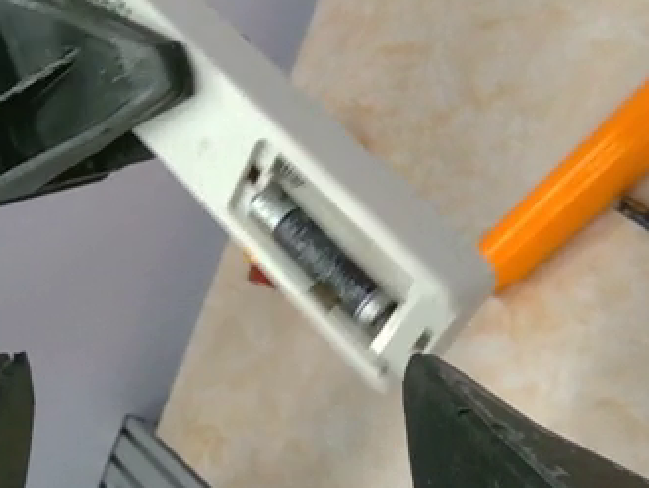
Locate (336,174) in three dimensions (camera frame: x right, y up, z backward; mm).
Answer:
(2, 15, -191)

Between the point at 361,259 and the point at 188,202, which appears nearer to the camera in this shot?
the point at 361,259

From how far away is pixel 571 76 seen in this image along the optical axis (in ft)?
1.732

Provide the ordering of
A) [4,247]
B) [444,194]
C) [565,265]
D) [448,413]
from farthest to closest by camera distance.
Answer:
[4,247] > [444,194] > [565,265] > [448,413]

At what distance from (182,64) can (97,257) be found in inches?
24.08

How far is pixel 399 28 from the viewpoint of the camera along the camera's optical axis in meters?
0.684

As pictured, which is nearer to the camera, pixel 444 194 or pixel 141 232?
pixel 444 194

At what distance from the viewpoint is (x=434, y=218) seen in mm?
193

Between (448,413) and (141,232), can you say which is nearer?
(448,413)

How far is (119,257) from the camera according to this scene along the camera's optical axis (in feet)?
2.620

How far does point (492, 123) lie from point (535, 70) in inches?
1.65

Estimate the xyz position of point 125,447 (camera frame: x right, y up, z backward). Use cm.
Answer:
(-19.6, -19.9, -81.6)

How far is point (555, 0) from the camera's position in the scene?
1.834ft

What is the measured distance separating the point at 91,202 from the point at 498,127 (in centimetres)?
39.2

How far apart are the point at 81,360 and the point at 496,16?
480mm

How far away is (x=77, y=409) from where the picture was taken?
80.2 centimetres

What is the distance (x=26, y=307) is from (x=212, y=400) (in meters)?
0.195

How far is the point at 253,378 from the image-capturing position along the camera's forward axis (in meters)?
0.684

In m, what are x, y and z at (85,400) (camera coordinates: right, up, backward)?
(-0.232, -0.151, -0.804)

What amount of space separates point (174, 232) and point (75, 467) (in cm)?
24.9

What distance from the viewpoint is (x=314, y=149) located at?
0.640 ft

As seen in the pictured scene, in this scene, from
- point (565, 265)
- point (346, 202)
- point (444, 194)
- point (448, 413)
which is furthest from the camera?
point (444, 194)

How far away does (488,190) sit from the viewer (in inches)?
21.69
